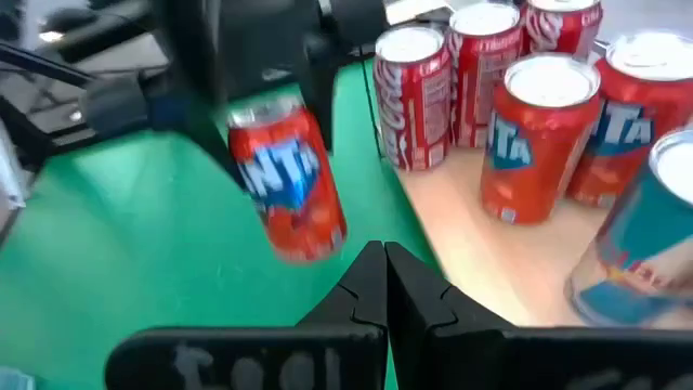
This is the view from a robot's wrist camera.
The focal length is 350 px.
Planning a pinch grasp on the orange Fanta can at <286, 179>: how wide is it in m? Round it.

The real width of the orange Fanta can at <286, 179> is roughly 0.06 metres.

What is the distance between the camera and the orange Fanta can at <286, 179> in m? Round it.

Seen from the camera, the orange Fanta can at <286, 179> lies at a depth of 0.23 metres.

Compute the real length of the orange Fanta can at <286, 179>. In m, please. Round it.

The estimate for the length of the orange Fanta can at <286, 179> is 0.12 metres.

